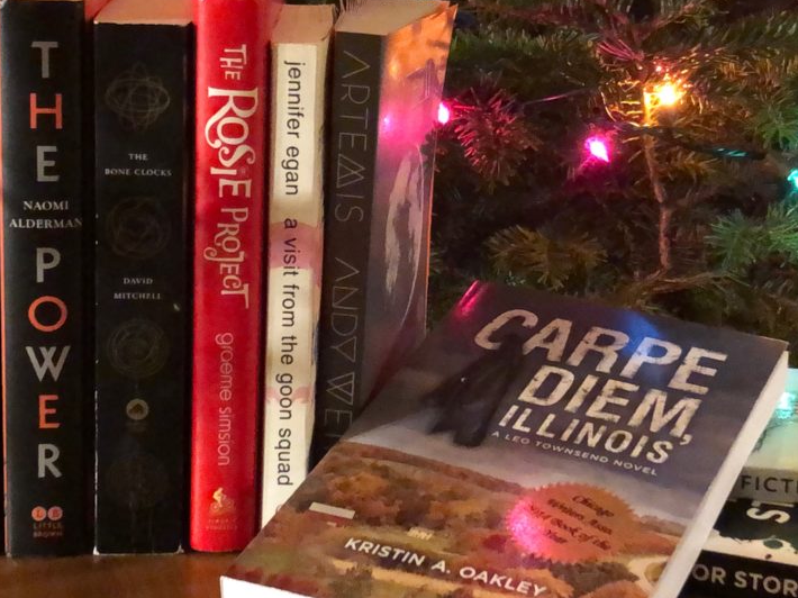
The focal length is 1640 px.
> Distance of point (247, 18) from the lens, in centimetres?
Around 61.4 centimetres.
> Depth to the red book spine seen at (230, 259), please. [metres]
0.640 metres or so.
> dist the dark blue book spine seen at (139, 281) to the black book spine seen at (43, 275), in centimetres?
Roughly 3.7 centimetres in a straight line.
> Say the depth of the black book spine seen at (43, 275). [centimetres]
63.3 centimetres, roughly.
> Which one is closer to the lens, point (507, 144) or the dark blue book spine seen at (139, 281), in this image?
The dark blue book spine seen at (139, 281) is closest.
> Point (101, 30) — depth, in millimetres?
Looks like 610 millimetres.
